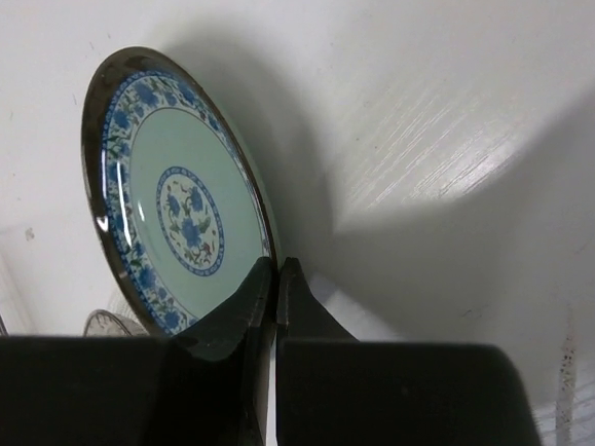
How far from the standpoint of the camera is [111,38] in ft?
0.70

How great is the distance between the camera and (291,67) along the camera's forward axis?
137 mm

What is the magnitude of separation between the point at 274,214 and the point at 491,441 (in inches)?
5.22

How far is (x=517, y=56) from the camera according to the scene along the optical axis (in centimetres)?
9.4

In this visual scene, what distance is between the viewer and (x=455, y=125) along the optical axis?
0.11m

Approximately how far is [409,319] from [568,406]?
4.5cm

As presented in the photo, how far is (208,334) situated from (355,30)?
9.5 cm

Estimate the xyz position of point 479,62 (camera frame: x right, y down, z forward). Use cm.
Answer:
(4.5, -4.0, 9.9)

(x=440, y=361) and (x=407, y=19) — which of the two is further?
(x=407, y=19)

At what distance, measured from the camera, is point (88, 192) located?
0.22 meters

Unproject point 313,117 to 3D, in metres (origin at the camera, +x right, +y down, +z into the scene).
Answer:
(0.006, -0.036, 0.136)

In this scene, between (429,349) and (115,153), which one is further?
(115,153)

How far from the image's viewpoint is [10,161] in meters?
0.39

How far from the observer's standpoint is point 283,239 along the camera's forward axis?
15.8cm

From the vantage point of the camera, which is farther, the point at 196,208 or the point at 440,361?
the point at 196,208

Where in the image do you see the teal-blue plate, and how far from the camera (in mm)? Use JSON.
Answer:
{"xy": [178, 205], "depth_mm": 189}

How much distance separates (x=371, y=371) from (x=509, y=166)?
0.09 metres

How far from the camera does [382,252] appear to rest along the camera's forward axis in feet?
0.42
